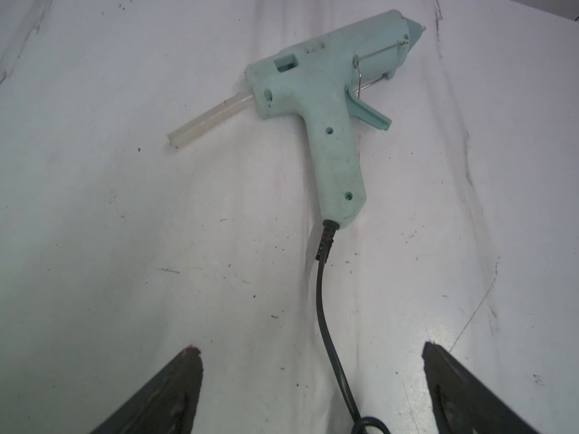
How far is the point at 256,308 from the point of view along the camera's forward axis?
0.170 metres

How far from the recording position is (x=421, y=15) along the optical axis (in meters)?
0.233

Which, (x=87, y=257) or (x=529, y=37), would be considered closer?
(x=87, y=257)

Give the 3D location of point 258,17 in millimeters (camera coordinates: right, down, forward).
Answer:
(-28, -178, 233)

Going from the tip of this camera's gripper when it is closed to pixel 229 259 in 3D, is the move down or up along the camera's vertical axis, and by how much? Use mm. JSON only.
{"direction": "up", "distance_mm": 22}

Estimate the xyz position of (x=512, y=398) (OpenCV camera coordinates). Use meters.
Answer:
(0.147, 0.112, 0.150)

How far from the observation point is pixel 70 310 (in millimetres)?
174

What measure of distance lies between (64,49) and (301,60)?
8.56 inches

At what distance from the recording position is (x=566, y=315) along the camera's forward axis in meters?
0.161

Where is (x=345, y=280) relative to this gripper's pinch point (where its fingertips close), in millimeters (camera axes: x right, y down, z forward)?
(35, -8, 77)

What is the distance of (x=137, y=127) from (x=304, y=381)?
0.726ft

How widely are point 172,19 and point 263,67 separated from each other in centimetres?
12.1

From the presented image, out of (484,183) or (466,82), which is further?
(466,82)

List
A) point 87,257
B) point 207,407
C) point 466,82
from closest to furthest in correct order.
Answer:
1. point 207,407
2. point 87,257
3. point 466,82

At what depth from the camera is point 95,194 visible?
0.636ft

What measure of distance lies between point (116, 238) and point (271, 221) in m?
0.113

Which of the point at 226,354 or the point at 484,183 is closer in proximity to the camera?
the point at 226,354

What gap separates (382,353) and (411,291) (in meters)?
0.044

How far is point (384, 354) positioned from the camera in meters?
0.160

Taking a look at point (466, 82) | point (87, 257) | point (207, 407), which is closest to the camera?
point (207, 407)

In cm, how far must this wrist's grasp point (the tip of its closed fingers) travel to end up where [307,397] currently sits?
8.5

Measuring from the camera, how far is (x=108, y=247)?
0.602 ft

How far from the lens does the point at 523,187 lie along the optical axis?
186 mm

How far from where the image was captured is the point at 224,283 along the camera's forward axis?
174mm

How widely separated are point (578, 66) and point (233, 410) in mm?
403

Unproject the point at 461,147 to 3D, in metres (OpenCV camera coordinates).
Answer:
(0.145, -0.055, 0.196)

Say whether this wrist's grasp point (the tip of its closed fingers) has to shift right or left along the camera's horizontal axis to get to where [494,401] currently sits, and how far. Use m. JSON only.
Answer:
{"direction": "right", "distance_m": 0.049}
